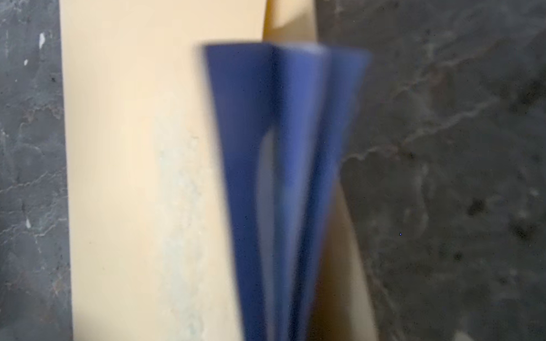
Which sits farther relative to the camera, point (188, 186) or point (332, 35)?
point (188, 186)

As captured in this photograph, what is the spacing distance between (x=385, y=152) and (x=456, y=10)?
31 mm

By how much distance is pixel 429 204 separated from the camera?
7.9cm

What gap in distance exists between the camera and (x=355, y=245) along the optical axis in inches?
3.48

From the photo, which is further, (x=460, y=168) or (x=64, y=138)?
(x=64, y=138)

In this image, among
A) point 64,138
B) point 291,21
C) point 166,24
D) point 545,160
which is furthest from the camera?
point 64,138

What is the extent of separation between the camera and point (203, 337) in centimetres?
11.6

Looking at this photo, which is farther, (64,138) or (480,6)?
(64,138)

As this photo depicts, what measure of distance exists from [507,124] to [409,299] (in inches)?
1.56

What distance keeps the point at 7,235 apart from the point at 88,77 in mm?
99

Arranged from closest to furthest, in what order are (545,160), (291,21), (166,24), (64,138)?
(545,160) < (291,21) < (166,24) < (64,138)

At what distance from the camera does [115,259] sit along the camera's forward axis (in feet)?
0.449

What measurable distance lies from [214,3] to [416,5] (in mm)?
55

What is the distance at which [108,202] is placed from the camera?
13.6 cm

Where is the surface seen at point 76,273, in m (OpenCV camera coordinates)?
(-0.078, 0.038, 0.153)

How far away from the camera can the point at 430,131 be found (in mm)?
77

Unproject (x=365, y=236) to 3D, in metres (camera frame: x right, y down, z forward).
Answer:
(0.021, 0.014, 0.087)

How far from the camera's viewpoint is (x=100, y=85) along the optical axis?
13.4 cm

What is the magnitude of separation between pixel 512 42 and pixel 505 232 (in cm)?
3.4

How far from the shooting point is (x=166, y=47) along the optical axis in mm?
114

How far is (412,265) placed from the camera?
82 mm

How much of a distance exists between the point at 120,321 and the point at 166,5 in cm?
10.4

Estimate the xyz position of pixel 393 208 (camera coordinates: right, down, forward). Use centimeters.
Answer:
(2.6, 0.7, 8.3)
